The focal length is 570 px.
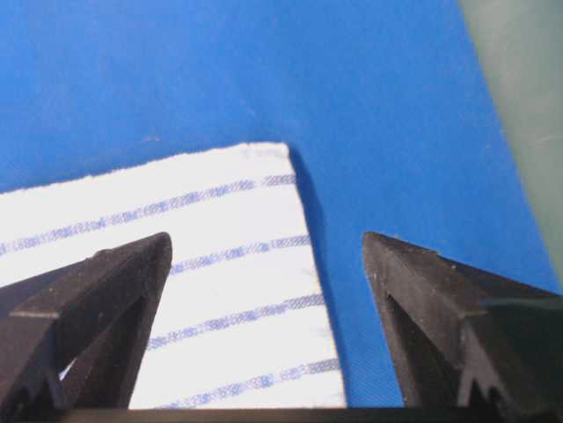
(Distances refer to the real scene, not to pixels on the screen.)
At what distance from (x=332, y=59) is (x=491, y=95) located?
0.081 m

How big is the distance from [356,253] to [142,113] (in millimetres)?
115

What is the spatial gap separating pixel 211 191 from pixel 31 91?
92mm

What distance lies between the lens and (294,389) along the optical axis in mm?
237

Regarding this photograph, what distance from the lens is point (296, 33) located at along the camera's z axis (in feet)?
0.907

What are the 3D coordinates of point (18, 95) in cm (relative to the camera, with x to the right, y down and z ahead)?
(-11.5, -5.5, 25.3)

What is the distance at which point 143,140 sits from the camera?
25.4 cm

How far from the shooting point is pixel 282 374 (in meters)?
0.237

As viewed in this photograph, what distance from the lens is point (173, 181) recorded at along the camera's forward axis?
0.250 meters

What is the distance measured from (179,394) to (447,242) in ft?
0.442

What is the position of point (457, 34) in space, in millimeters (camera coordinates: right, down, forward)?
(90, -93, 287)

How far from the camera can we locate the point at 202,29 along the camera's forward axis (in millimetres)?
271

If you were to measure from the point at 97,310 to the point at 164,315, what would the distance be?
5.44 inches

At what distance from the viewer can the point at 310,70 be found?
0.894 feet

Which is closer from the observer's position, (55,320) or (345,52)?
(55,320)

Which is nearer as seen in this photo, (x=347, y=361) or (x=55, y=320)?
(x=55, y=320)

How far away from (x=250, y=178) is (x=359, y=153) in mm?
53

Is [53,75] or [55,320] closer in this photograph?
[55,320]

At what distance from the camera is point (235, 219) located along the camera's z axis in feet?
0.819

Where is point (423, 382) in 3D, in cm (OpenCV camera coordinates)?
(3.2, 3.5, 12.4)

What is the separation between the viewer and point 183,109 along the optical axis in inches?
10.24
